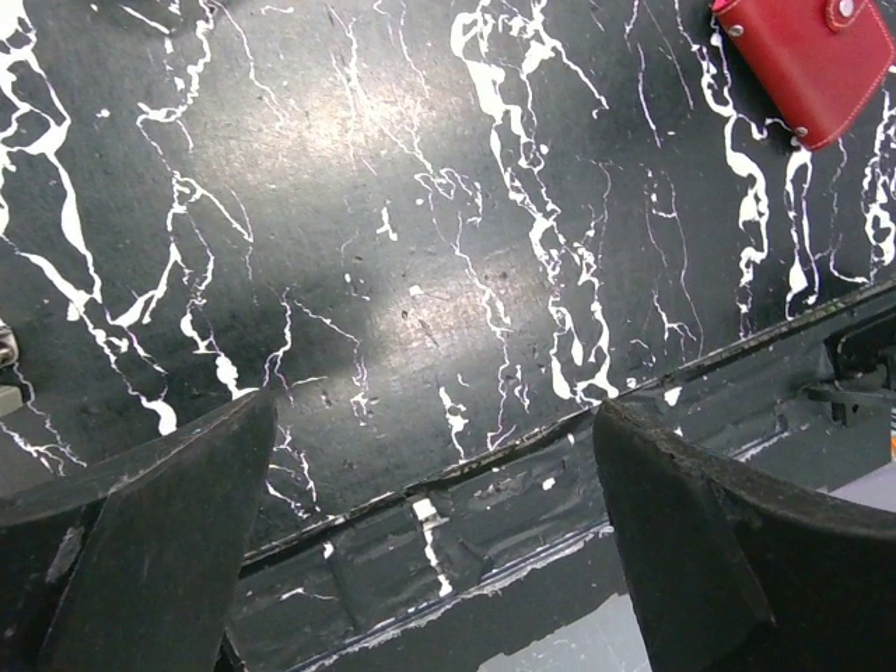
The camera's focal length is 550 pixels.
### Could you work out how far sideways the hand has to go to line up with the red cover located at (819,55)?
right by 21.0 cm

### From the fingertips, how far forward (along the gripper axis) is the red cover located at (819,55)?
23.2 cm

